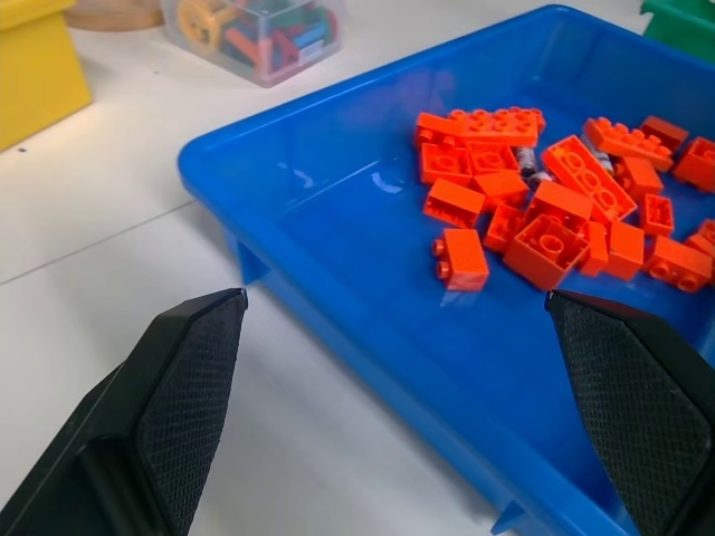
1. Calculate the distance from pixel (539, 58) to pixel (293, 346). Report lengths in millimeters. No need to be exact. Format: JSON
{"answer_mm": 337}
2. How far apart, point to point, are pixel (353, 370) and pixel (631, 139) in millimeters? No need to be exact. Format: JSON
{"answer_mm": 258}
3. How far are pixel (589, 42) and pixel (366, 219) from each other in millimeters? No need to be exact. Format: JSON
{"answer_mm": 261}
